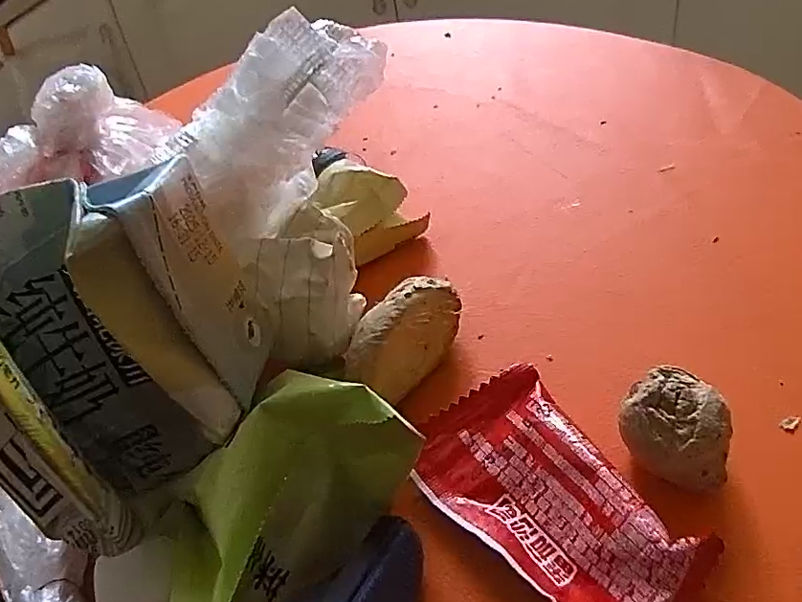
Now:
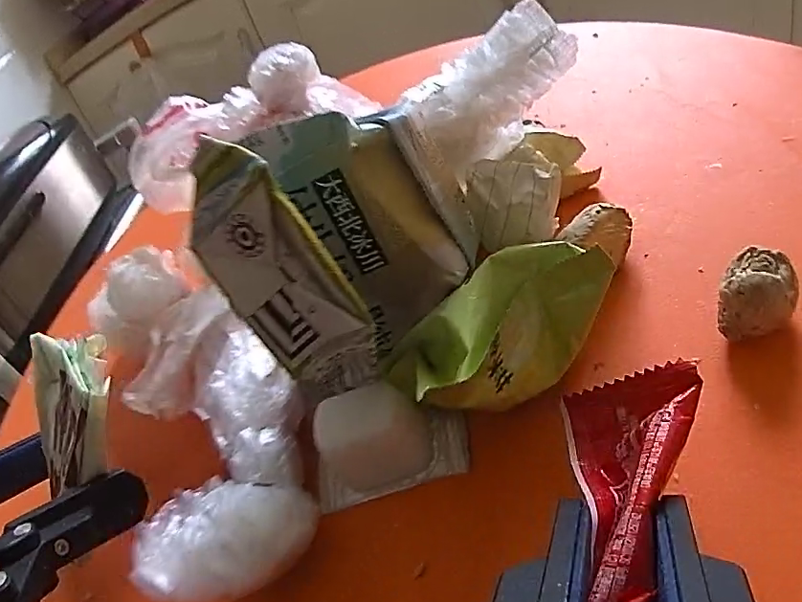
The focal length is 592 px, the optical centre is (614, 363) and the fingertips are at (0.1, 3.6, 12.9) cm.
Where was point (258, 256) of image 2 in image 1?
out of view
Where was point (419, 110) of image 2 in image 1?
[167, 178]
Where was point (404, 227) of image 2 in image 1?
[142, 362]
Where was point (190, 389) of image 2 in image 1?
out of view
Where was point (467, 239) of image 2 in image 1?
[240, 365]
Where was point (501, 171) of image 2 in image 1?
[268, 256]
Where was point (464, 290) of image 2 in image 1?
[227, 453]
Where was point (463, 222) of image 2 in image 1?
[236, 337]
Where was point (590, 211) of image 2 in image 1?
[398, 292]
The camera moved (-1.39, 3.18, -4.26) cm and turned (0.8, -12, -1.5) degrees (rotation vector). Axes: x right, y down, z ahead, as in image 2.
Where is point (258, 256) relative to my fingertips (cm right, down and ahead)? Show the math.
Match in image 1: out of view, so can't triangulate
Estimated depth ≈ 12.1 cm
Right of the camera ≈ -8.5 cm
Down from the camera ≈ -2.5 cm
From the fingertips = (right, down, depth) − fingertips = (-8.5, -2.5, 12.1) − (0.1, 3.6, 12.9) = (-8.6, -6.1, -0.8) cm
Between the fingers? no
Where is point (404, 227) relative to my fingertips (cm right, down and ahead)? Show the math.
Match in image 1: (142, 362)
Lens distortion: noticeable, but triangulation still works here
With the camera's turn undone = (142, 362) rotated by (-0.8, 12, 1.5) degrees = (318, 361)
Shift in y = 361 − 227 = 134 px
Pixels from centre = 361 − 363 = -2 px
Depth = (focal length × move down − pixels from centre × move ahead) ÷ shift = (592 × 3.18 − (-2) × (-4.26)) ÷ 134 = (1882.56 − 8.52) ÷ 134 = 1874.04 ÷ 134 = 14.0 cm
Right of the camera ≈ -5.3 cm
Down from the camera ≈ -3.4 cm
From the fingertips = (right, down, depth) − fingertips = (-5.3, -3.4, 14.0) − (0.1, 3.6, 12.9) = (-5.4, -7.0, 1.1) cm
Between the fingers? no
